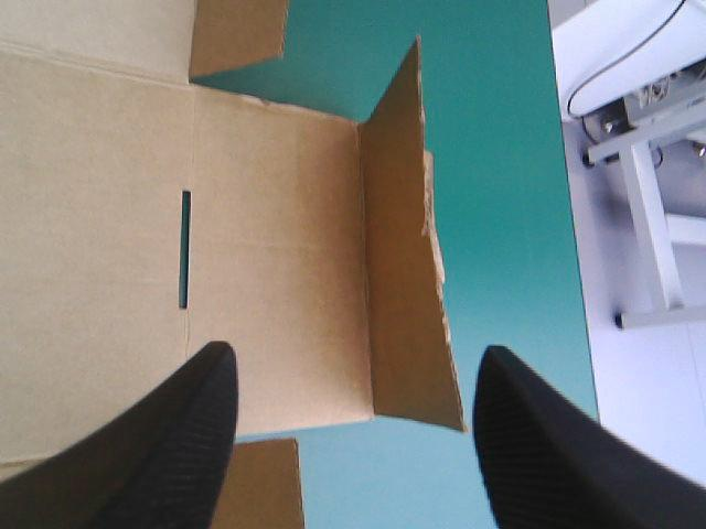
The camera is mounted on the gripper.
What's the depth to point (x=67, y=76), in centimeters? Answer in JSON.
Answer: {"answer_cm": 25.0}
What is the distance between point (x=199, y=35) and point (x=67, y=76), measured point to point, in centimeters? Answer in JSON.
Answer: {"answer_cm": 7.0}
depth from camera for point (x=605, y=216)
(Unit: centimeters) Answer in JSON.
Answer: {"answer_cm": 127.8}
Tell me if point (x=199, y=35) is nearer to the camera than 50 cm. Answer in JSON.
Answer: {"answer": true}
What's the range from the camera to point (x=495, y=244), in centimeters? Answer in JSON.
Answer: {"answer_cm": 37.3}
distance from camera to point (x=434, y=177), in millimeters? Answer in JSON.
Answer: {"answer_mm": 356}
